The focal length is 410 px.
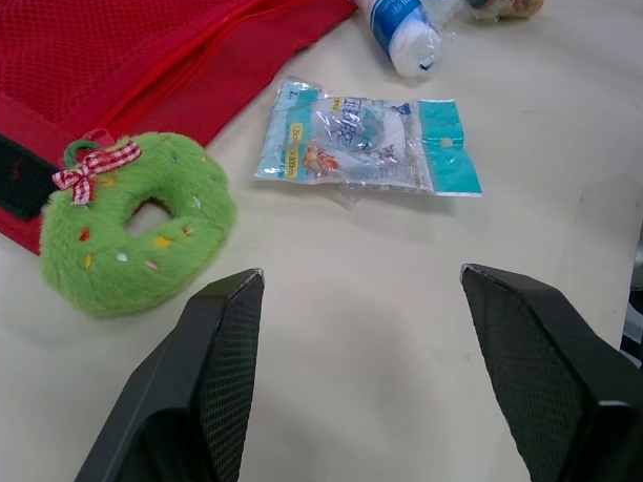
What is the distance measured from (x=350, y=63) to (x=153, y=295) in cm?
17.3

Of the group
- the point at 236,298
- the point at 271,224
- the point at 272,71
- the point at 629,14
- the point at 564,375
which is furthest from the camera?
the point at 629,14

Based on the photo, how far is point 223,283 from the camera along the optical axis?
0.101 m

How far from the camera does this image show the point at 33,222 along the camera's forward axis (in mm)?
146

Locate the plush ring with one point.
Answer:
(130, 230)

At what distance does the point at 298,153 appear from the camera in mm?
183

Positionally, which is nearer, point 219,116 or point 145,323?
point 145,323

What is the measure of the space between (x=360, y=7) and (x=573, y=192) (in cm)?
16.5

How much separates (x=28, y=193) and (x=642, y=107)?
1.083 ft

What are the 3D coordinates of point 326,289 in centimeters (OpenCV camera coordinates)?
(0.2, 1.7, 14.7)

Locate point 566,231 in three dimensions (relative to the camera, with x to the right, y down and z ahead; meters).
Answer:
(0.110, -0.004, 0.182)

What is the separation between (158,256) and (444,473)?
0.108 metres

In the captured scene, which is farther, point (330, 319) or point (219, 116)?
point (219, 116)

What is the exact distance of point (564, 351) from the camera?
61mm

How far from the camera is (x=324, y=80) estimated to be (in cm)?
22.2

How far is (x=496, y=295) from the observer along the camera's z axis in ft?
0.283

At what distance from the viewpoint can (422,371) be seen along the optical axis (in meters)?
0.133

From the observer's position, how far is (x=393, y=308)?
146mm
